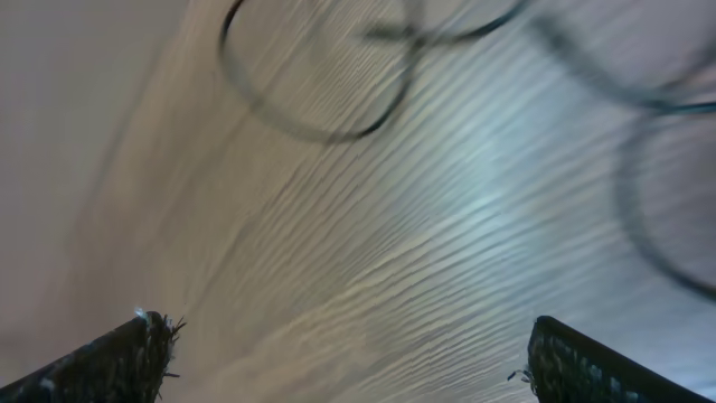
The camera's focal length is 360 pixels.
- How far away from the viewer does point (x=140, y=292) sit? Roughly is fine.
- I'd say 22 in.
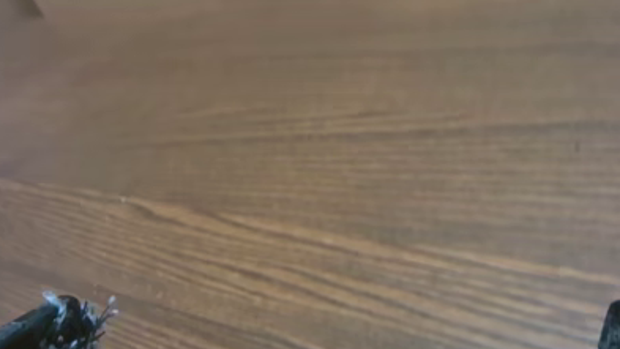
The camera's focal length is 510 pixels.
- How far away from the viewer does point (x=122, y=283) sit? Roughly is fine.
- I'd say 13 in.
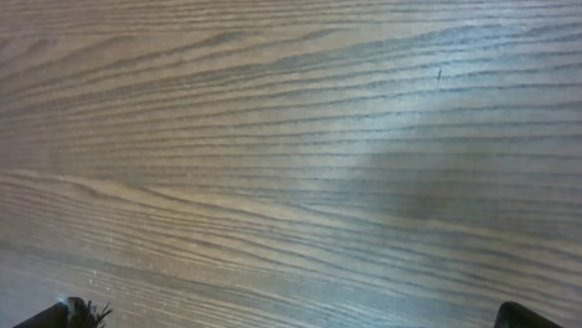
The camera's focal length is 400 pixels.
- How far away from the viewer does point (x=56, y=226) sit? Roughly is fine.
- I'd say 15 in.
